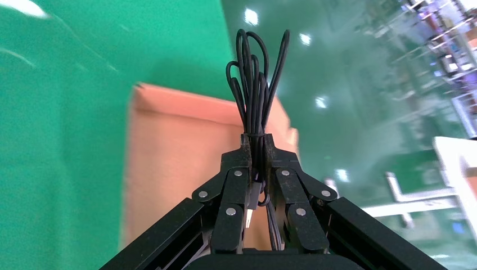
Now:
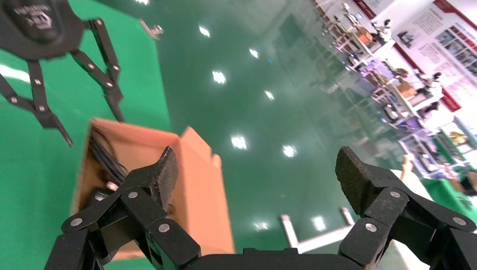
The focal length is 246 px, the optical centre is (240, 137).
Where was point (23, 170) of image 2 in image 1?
[39, 177]
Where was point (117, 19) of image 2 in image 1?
out of view
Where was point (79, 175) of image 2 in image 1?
[124, 179]
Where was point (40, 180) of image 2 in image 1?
[66, 192]
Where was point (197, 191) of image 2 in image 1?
hidden
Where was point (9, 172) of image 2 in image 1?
[16, 183]
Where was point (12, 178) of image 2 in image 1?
[21, 193]
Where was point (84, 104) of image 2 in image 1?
[122, 58]
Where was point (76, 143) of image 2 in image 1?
[116, 124]
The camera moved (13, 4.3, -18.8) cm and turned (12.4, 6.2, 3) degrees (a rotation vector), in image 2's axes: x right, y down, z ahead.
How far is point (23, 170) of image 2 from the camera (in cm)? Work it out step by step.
Same point in image 1: (39, 177)
Lens distortion: small
Without the rotation = (39, 177) rotated by (-12.4, -6.2, -3) degrees = (-23, 256)
Shift in y = 256 - 170 = 86 px
Pixels from centre = 256 - 137 = 119 px
Depth = (focal length * move down - pixels from centre * move ahead) / shift = (246 * 4.3 - 119 * (-18.8)) / 86 = (1057.8 - (-2237.2)) / 86 = 3295 / 86 = 38.3 cm
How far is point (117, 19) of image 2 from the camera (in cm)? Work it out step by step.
Same point in image 1: out of view, so can't triangulate
Estimated depth ≈ 72.9 cm
